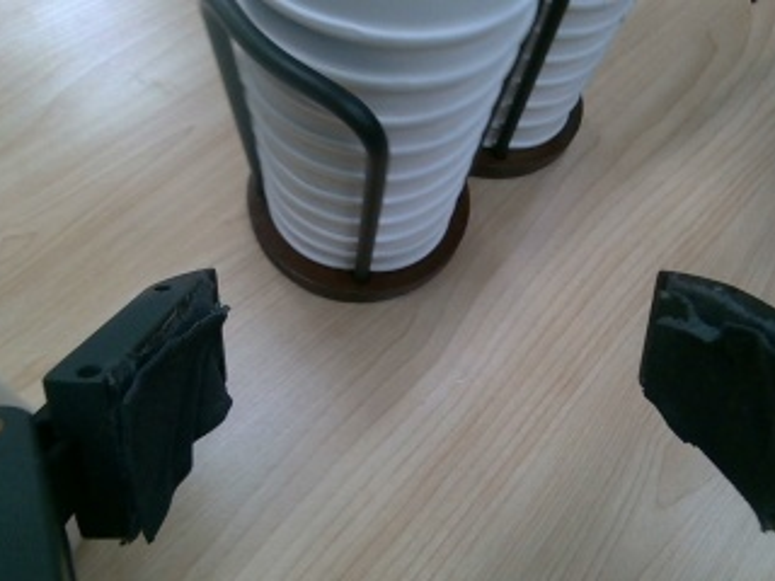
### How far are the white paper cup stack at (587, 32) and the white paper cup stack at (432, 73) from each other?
4.6 inches

